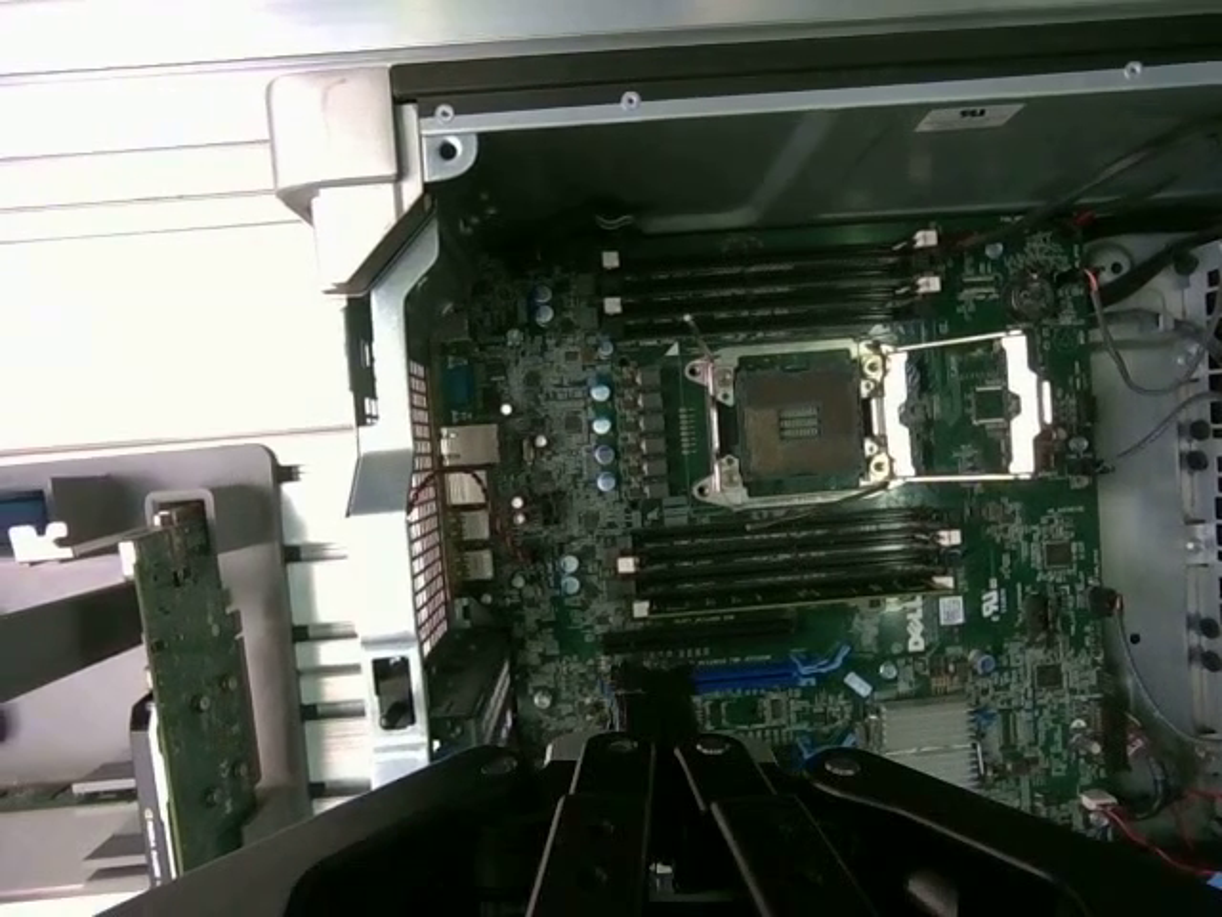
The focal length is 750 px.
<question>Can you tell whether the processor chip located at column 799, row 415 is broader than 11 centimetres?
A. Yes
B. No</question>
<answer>B</answer>
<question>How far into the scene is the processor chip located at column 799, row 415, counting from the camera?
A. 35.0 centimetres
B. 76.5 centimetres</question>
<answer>A</answer>
